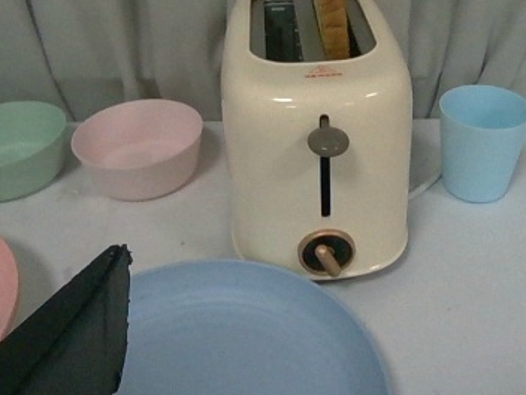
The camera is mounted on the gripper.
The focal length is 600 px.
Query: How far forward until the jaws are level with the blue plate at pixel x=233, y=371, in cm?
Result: 16.6
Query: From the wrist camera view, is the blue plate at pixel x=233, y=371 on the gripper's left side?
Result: Yep.
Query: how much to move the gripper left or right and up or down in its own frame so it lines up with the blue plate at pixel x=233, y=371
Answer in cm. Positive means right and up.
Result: (-5.1, -25.6)
